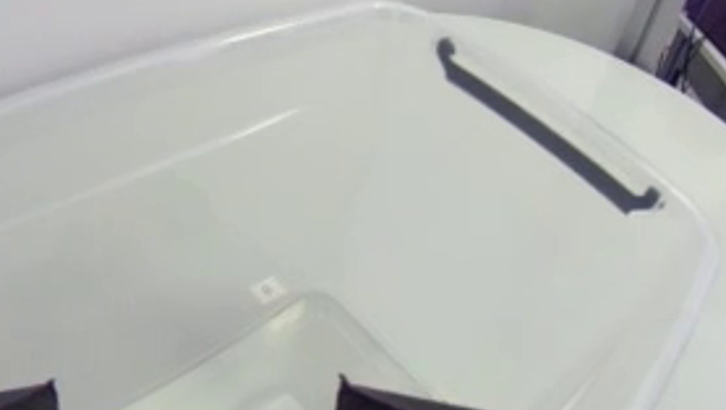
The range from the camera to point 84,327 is 22.0cm.
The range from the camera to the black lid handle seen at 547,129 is 25.4cm.
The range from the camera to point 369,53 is 27.4cm.
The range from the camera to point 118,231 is 20.9cm.
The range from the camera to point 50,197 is 17.8cm.
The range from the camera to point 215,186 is 23.9cm.
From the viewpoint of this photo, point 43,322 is 20.1cm away.
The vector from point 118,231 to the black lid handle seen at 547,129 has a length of 18.5cm.
